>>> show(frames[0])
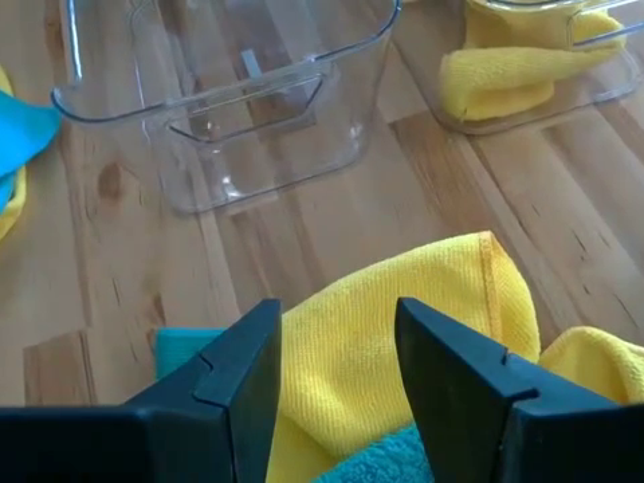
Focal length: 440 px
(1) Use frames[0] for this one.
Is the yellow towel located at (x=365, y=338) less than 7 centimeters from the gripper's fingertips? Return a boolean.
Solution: false
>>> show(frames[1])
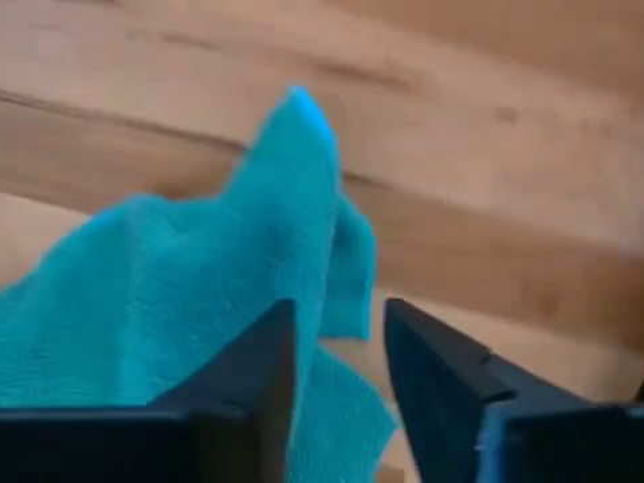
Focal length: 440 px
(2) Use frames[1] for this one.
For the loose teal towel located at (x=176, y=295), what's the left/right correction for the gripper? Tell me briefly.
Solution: 5.8 centimeters left to line up with the loose teal towel located at (x=176, y=295).
